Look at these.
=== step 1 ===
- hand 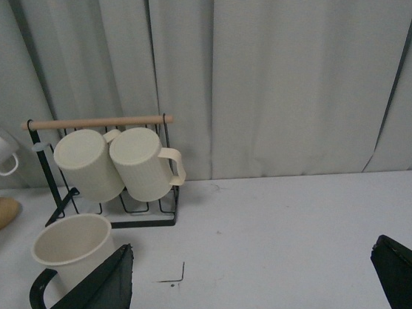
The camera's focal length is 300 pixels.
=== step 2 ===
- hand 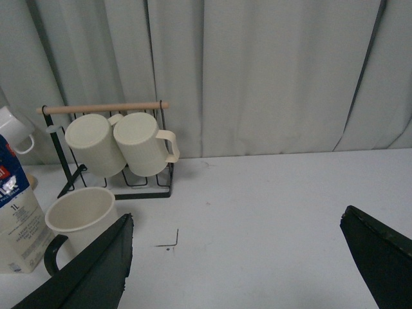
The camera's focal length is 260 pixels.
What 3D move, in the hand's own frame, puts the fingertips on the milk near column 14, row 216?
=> Left: 10.5 inches / down: 6.6 inches / forward: 7.0 inches.
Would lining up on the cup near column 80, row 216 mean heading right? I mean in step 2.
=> Nope.
